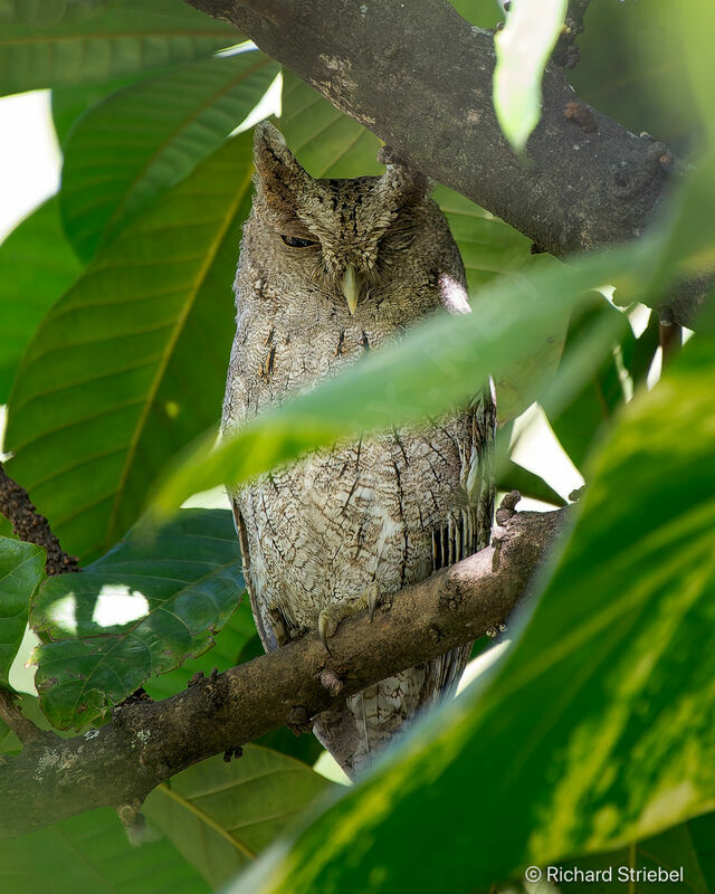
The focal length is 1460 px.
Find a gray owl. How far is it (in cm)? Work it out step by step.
Location: (374, 481)
Edges: (267, 123), (370, 758)
Size in pixels = √((370 − 267)² + (758 − 123)²) = 643 px
Real size ≈ 23.0 cm
Depth = focal length × real size ÷ size in pixels = 1460 × 23.0 ÷ 643 = 52.2 cm
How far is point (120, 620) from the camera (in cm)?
46.5
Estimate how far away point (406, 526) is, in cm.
51.0
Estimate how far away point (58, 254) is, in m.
0.595
